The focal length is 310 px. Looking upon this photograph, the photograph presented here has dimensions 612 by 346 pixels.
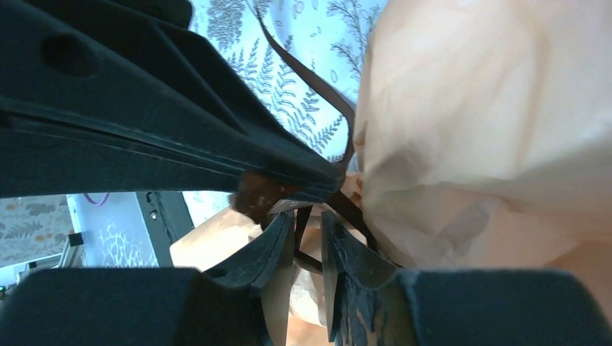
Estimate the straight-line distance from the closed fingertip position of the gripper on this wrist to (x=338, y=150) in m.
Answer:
0.07

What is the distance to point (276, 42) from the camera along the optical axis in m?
0.23

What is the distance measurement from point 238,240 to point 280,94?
0.11 meters

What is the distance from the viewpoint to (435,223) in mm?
93

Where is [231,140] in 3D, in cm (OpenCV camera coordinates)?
(-2.1, -1.0, 8.4)

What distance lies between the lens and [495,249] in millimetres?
94

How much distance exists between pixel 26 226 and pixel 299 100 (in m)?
2.31

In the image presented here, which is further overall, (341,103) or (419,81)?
(341,103)

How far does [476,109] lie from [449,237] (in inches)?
1.76

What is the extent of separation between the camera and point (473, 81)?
0.220ft

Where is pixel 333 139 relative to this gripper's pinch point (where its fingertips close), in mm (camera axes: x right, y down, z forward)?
(17, -43, 58)

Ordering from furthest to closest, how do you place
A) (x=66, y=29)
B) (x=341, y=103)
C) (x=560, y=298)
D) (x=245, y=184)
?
(x=341, y=103) → (x=245, y=184) → (x=66, y=29) → (x=560, y=298)

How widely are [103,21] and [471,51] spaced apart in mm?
97

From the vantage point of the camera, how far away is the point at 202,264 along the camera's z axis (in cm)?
21.2

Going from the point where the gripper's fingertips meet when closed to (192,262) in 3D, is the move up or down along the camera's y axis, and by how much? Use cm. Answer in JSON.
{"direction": "down", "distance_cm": 4.3}

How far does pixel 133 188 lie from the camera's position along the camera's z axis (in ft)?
0.27

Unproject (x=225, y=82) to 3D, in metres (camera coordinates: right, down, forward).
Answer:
(-0.031, -0.035, 0.115)

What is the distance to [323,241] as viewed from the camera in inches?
5.22

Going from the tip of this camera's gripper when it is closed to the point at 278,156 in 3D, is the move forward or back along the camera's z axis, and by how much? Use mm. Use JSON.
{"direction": "back", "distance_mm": 57}

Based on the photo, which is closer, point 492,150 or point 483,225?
point 492,150

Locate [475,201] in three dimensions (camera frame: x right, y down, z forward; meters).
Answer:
(0.045, 0.007, 0.084)

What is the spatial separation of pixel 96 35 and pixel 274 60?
161mm

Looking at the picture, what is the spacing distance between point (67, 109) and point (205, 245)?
0.16 m

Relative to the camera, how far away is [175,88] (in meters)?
0.10

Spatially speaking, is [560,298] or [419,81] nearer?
[560,298]

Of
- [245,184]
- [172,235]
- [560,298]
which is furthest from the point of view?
[172,235]

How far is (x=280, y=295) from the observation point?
0.10 m
